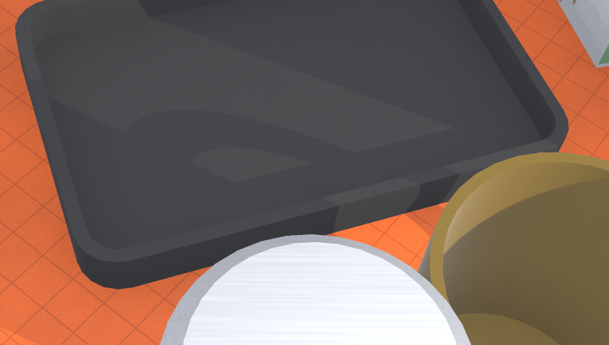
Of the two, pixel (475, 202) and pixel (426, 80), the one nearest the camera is pixel (475, 202).
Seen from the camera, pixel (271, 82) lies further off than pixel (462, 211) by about 117 mm.
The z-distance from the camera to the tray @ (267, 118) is 352 mm.
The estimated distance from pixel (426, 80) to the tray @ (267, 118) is 64 mm.
